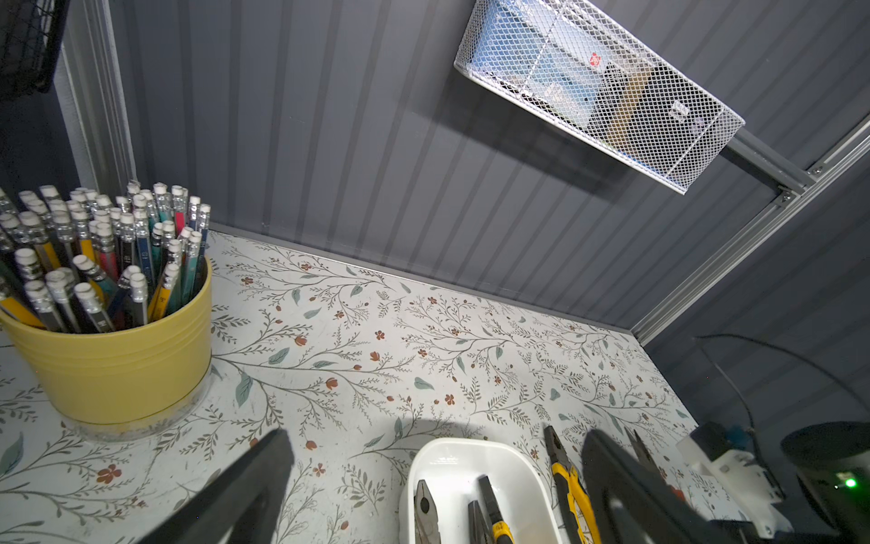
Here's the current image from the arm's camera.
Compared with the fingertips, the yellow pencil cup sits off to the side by 23 cm to the left.
